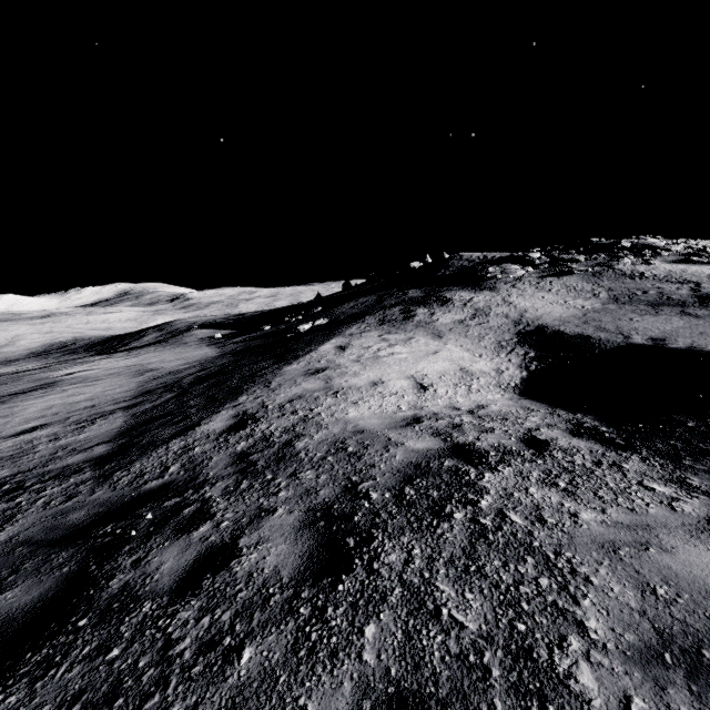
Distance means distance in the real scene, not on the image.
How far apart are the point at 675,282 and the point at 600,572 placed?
73.7 ft

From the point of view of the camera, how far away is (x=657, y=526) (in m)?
2.70

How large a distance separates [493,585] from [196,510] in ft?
9.99

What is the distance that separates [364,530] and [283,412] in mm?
4117

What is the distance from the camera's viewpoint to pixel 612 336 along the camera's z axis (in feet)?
38.4

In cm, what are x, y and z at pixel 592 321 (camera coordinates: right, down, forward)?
(938, -133, 1399)

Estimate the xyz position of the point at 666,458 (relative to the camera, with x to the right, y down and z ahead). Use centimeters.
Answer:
(366, 122, 417)

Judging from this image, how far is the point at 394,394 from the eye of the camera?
766 centimetres

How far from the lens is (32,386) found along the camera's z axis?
13961 millimetres

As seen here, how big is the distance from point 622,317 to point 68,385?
71.3ft

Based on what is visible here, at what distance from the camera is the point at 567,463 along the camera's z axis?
13.2 ft

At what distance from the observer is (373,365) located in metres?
10.0

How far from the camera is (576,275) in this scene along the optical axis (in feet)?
72.8

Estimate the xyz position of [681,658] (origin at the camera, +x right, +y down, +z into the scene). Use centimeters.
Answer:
(158, 147, 172)

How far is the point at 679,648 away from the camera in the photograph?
5.78 feet

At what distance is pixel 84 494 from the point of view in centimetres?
478

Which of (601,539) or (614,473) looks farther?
(614,473)

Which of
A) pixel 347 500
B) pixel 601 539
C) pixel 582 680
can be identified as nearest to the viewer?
pixel 582 680

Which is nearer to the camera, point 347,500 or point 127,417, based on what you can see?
point 347,500

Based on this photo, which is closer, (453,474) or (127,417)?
(453,474)

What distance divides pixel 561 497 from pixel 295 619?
245 centimetres

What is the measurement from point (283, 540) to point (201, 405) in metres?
5.86

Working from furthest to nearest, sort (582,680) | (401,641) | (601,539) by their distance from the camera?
(601,539) → (401,641) → (582,680)
